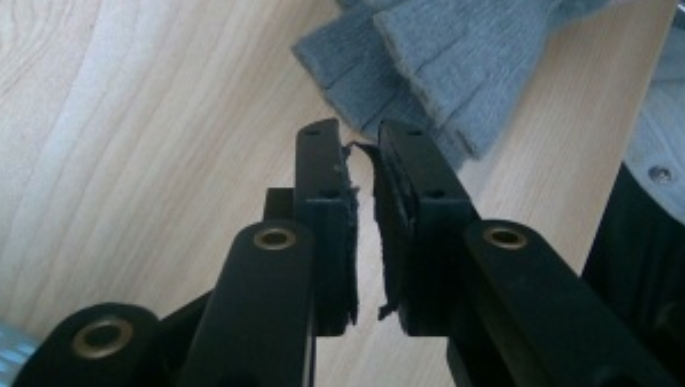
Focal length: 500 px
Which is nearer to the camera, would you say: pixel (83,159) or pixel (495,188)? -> pixel (83,159)
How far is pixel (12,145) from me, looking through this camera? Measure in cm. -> 19.0 centimetres
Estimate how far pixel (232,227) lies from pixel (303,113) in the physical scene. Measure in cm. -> 5.9 centimetres
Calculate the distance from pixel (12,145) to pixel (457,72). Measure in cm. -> 17.3 centimetres
